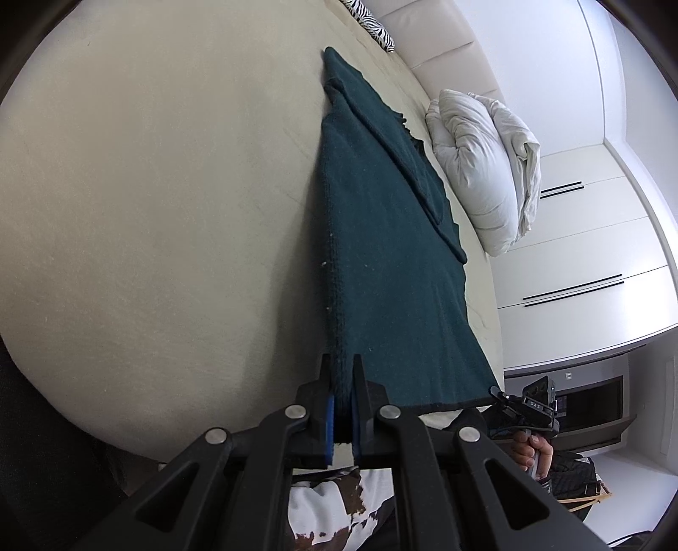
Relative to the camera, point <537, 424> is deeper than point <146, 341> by 251 mm.
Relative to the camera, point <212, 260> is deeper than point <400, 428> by 44 mm.
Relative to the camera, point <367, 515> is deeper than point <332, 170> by 35 mm.
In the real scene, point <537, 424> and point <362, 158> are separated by 529 mm, point to point.
